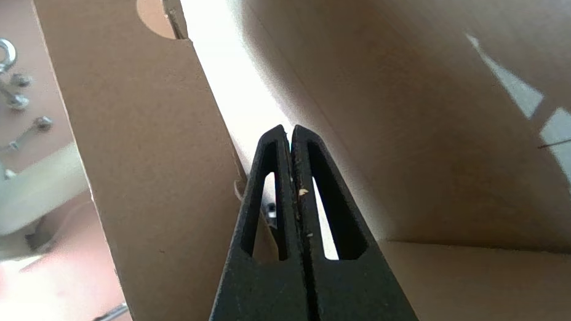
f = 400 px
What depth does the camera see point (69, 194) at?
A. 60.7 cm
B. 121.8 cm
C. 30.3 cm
B

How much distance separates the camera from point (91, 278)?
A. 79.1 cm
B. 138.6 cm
B

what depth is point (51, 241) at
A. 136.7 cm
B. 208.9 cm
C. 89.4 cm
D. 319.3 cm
A

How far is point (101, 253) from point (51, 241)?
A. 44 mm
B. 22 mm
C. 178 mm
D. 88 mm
C

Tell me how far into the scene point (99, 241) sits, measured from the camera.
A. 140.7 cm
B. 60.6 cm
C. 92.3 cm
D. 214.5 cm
A

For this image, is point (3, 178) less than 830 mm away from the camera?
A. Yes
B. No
B

